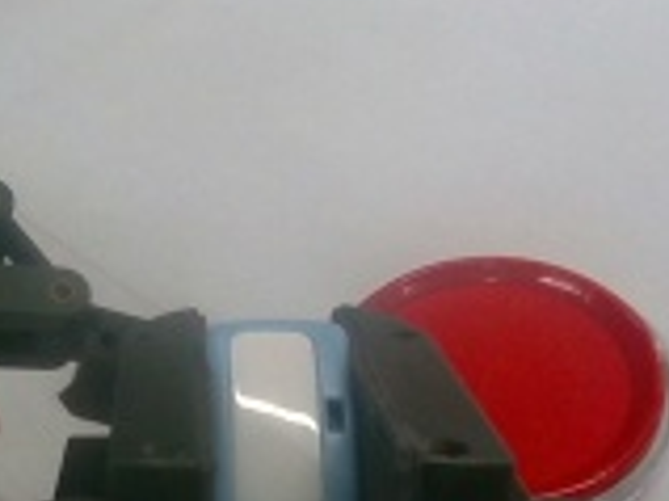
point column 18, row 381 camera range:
10 in.
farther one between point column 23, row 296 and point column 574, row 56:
Point column 574, row 56.
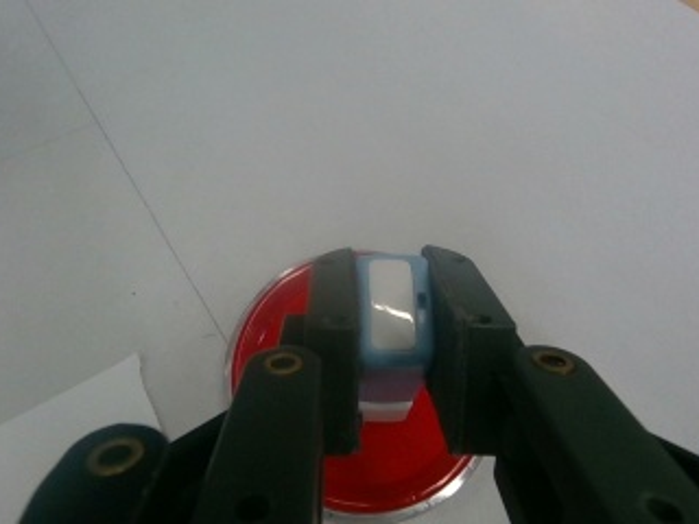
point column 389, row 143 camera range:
8 in.
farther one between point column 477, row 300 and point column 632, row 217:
Point column 632, row 217.
